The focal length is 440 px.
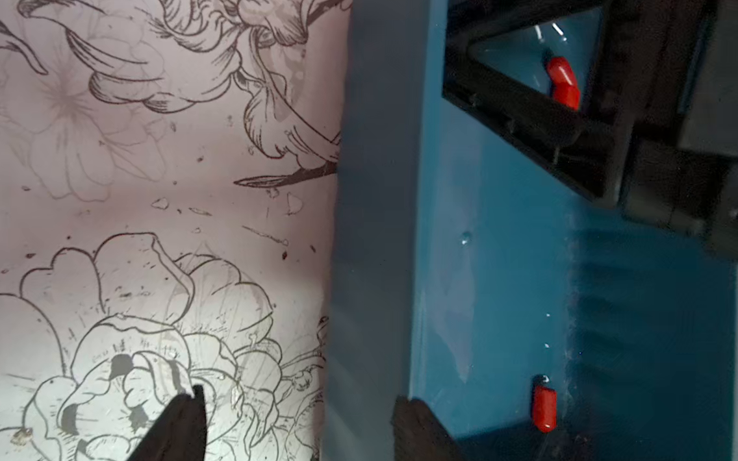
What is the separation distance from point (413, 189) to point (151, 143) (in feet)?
0.27

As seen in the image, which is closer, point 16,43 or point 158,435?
point 158,435

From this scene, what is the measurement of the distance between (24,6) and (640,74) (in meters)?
0.16

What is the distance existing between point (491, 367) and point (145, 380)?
0.15 m

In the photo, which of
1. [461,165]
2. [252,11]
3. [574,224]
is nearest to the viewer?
[252,11]

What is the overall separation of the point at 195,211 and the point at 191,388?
5.5 cm

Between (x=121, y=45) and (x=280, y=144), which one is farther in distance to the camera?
(x=280, y=144)

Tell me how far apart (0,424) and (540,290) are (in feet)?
0.73

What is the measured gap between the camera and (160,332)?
13.6 centimetres

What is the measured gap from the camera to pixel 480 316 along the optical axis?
0.700ft

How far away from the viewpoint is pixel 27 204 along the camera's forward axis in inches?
4.39

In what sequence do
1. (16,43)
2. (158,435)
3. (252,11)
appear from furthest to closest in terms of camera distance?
1. (252,11)
2. (16,43)
3. (158,435)

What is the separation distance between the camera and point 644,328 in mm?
224

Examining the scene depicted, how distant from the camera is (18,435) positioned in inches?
4.60

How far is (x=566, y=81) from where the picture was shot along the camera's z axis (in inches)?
8.92

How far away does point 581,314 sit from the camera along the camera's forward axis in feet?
0.80

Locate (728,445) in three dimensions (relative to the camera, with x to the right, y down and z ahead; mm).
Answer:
(135, 75, 203)

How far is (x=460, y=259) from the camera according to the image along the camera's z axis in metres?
0.20

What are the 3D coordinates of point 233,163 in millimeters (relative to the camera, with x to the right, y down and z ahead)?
(-47, -22, 144)

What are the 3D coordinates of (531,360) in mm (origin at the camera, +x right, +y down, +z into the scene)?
(75, 57, 235)

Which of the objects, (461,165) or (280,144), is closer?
(280,144)

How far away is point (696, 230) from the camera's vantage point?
0.11m

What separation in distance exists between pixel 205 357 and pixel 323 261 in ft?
0.17
